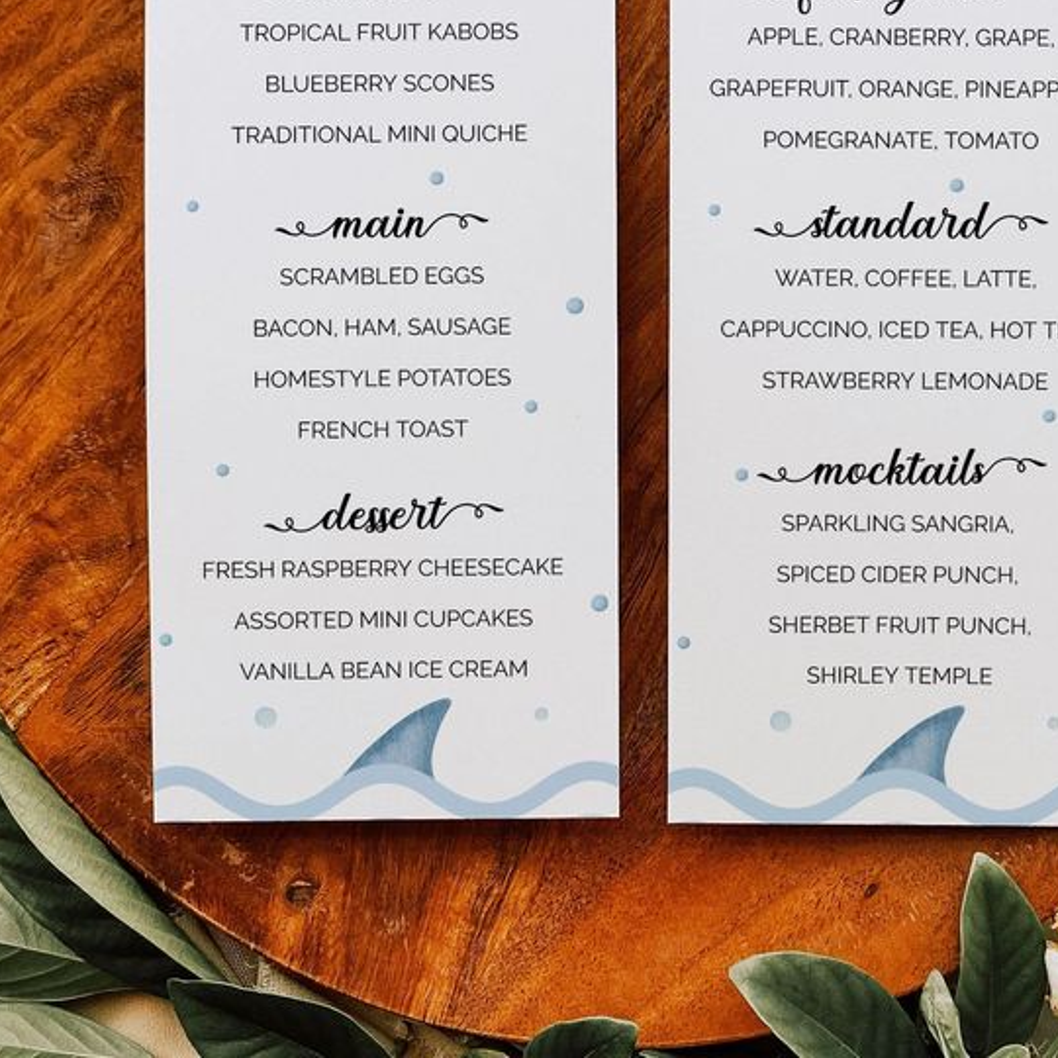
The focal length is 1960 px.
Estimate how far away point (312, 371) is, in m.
0.437
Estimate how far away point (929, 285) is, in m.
0.438
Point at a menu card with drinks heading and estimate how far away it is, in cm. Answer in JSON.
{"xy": [904, 300], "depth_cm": 43.8}
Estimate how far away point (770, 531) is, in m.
0.439
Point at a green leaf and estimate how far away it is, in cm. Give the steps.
Location: (265, 1023)
Edge pixels: (175, 1008), (386, 1051)
Apparent size = √((386 - 175)² + (1051 - 1008)²) = 215 px
Physical size ≈ 4.7 cm
Depth = focal length · physical size / apparent size = 1960 · 4.7 / 215 = 42.8 cm
